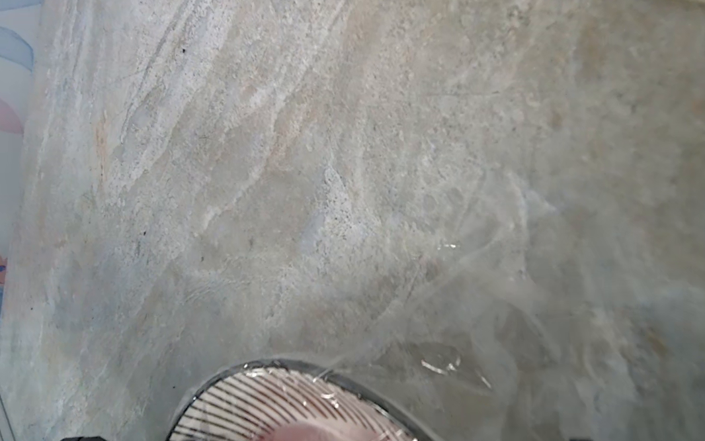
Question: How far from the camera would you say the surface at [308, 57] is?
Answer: 0.194m

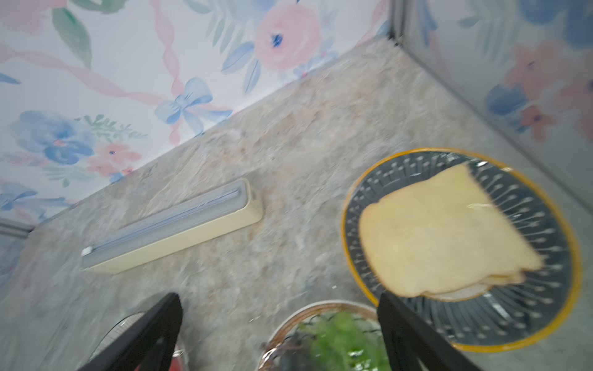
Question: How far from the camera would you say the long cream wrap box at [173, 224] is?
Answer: 0.348m

